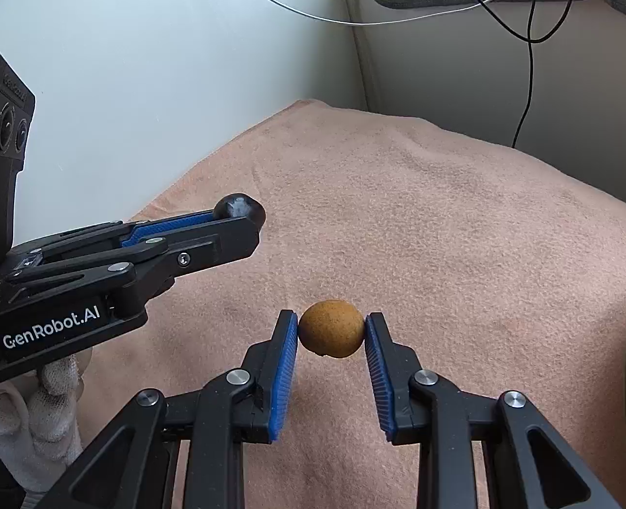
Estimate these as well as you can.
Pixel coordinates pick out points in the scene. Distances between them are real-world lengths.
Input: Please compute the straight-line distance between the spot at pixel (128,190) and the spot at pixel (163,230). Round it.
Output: around 7 inches
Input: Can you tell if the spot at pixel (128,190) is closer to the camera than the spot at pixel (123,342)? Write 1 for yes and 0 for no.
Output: 0
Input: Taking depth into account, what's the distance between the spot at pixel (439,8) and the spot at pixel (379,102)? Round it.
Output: around 8 inches
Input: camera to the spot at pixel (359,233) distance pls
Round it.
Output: around 8 inches
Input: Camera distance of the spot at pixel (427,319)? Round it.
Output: around 6 inches
